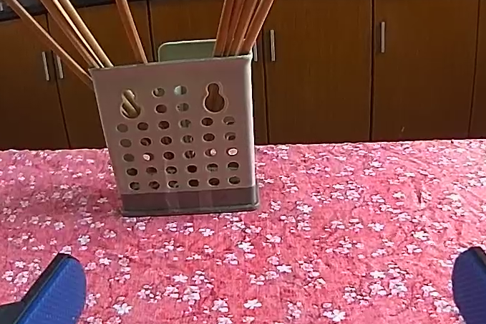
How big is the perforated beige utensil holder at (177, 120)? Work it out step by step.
True span ≈ 12.6 cm
Edge pixels: (107, 140), (252, 132)
Span in pixels = √((252 − 107)² + (140 − 132)²) = 145 px
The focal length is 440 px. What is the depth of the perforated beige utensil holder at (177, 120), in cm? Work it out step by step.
Distance from the camera = focal length × true span / span in pixels = 440 × 12.6 / 145 = 38.2 cm
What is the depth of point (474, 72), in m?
1.537
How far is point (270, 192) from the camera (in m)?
0.426
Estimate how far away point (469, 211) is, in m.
0.374
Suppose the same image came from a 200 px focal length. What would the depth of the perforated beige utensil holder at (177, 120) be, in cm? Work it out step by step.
Distance from the camera = focal length × true span / span in pixels = 200 × 12.6 / 145 = 17.4 cm
